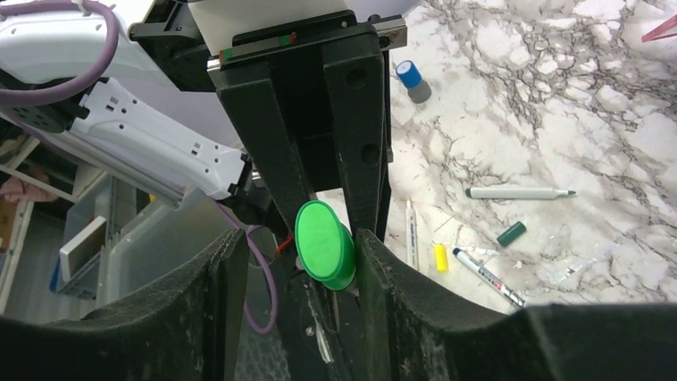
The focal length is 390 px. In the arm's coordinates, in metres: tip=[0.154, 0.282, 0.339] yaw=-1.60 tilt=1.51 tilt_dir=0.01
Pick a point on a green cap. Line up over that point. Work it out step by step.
Green cap: at (323, 235)
Spot straight below the gripper: (505, 371)
Error right in the image ~ 0.017 m, ignoring height (the point only appears left of the landing spot because of the viewpoint)
Error up in the image ~ -0.009 m, ignoring height (the point only appears above the landing spot because of the viewpoint)
Image right, in the arm's axes = (cos(yaw), sin(yaw)) = (cos(-1.60), sin(-1.60)) = (-0.029, -1.000)
Image up, in the arm's axes = (-sin(yaw), cos(yaw)) = (1.000, -0.029)
Move = error right * image right + error up * image up = 0.017 * (-0.029, -1.000) + (-0.009) * (1.000, -0.029) = (-0.009, -0.017) m
Goal = tip + move = (0.154, 0.282) + (-0.009, -0.017) = (0.145, 0.265) m
Distance to move = sqrt((-0.009)**2 + (-0.017)**2) = 0.019 m
Already lined up (within 0.02 m)? 0.019 < 0.02, so yes
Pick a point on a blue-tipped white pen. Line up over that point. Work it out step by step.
Blue-tipped white pen: at (510, 295)
Spot straight below the gripper: (505, 371)
Error right in the image ~ 0.025 m
Error up in the image ~ 0.067 m
Image right, in the arm's axes = (cos(yaw), sin(yaw)) = (cos(-1.60), sin(-1.60)) = (-0.029, -1.000)
Image up, in the arm's axes = (-sin(yaw), cos(yaw)) = (1.000, -0.029)
Move = error right * image right + error up * image up = 0.025 * (-0.029, -1.000) + 0.067 * (1.000, -0.029) = (0.066, -0.027) m
Goal = tip + move = (0.154, 0.282) + (0.066, -0.027) = (0.220, 0.255) m
Distance to move = sqrt(0.066**2 + (-0.027)**2) = 0.071 m
Already lined up (within 0.02 m)? 0.071 >= 0.02, so no
